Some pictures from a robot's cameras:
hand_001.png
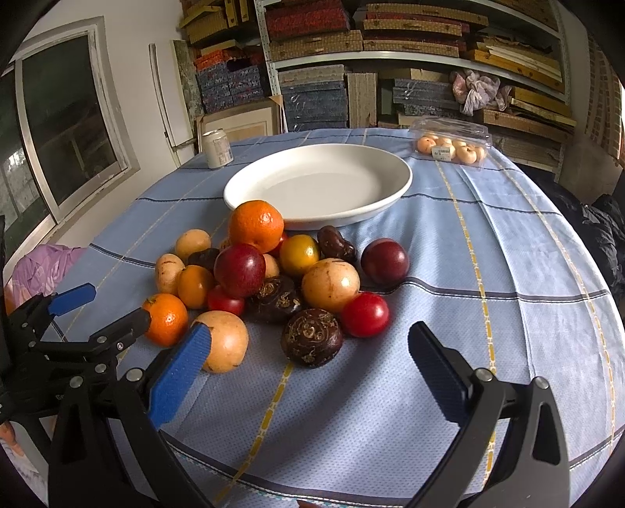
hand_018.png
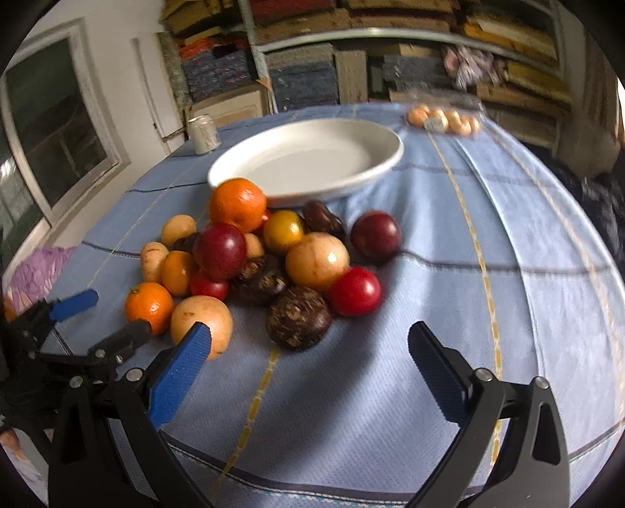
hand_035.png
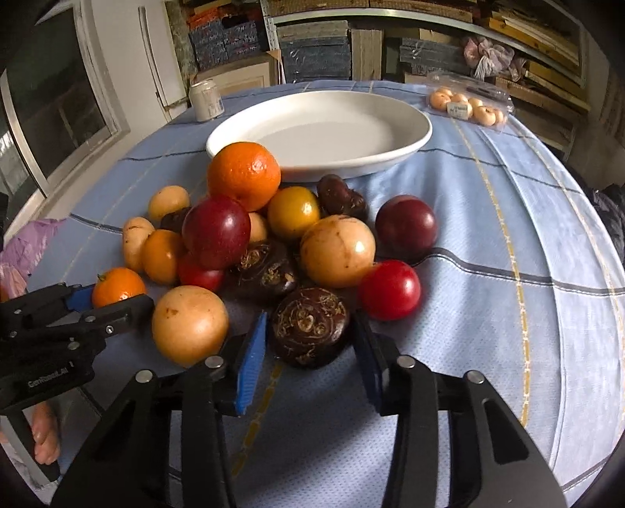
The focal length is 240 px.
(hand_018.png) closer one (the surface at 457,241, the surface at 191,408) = surface at 191,408
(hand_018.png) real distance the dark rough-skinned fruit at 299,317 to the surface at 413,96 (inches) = 19.5
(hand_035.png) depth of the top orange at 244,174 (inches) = 5.1
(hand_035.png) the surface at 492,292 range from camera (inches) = 4.8
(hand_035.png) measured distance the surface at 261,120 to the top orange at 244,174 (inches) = 9.0
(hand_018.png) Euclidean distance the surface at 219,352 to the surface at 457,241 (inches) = 8.2
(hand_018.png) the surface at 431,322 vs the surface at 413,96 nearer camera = surface at 431,322
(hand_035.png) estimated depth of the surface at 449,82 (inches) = 12.2
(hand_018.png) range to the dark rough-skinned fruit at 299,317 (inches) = 5.5
